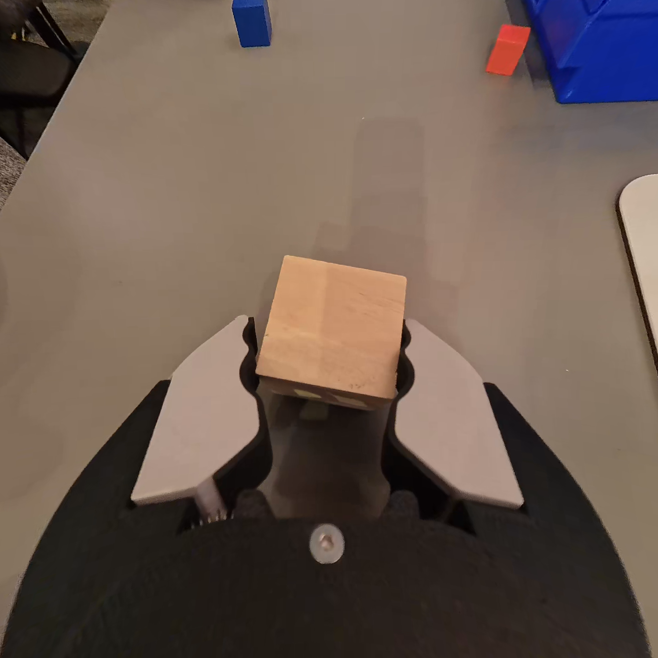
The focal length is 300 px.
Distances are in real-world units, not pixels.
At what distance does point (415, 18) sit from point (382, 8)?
3.3 centimetres

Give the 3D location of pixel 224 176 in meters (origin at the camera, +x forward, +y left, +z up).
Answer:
(0.211, 0.074, 0.107)

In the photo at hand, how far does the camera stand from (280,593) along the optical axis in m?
0.043

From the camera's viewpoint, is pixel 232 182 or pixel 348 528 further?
pixel 232 182

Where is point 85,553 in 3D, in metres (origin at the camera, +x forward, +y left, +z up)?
(0.050, 0.043, -0.040)

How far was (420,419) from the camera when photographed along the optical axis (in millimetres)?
78

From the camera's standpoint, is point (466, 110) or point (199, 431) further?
point (466, 110)

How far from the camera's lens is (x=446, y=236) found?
18.6 cm

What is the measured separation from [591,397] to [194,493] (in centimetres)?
18.3

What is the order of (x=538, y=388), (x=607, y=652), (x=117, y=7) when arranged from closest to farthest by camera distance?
(x=607, y=652) < (x=538, y=388) < (x=117, y=7)

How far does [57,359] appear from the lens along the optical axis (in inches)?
6.51

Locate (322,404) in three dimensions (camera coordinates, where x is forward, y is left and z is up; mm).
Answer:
(152, 4, -40)

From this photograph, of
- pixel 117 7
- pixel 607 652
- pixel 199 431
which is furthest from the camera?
pixel 117 7

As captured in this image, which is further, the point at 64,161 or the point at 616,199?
the point at 64,161

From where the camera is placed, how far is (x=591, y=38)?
0.598 feet

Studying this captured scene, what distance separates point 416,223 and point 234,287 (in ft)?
0.398

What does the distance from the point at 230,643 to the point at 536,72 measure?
0.357 meters

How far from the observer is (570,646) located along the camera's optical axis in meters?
0.039

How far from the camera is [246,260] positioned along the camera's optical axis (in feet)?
0.608

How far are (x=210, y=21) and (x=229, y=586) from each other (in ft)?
1.337

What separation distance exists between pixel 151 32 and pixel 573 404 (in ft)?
1.435

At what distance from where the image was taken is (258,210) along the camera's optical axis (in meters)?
0.199

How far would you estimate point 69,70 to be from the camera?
0.317 m
